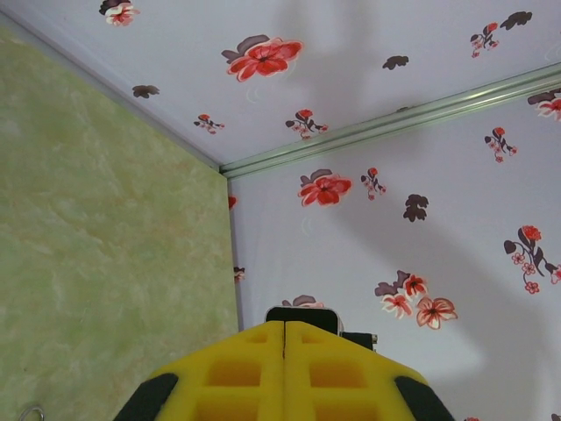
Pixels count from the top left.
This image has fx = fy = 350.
> Estimate the true distance between the surface at (181, 290) and the surface at (465, 367).
19.8 in
> How far does the camera sit from the surface at (465, 367)?
23.3 in
> is the surface at (259, 263) behind the surface at (189, 183) depth-wise
yes
> How far would I have to move to get from the surface at (259, 263) to the surface at (230, 383) in a straight line?
27.9 in
> Between the surface at (230, 383) and the surface at (181, 290), which is at greater depth?
the surface at (181, 290)
> How far away does the surface at (492, 404) sit from the point where this was shot?
22.3 in
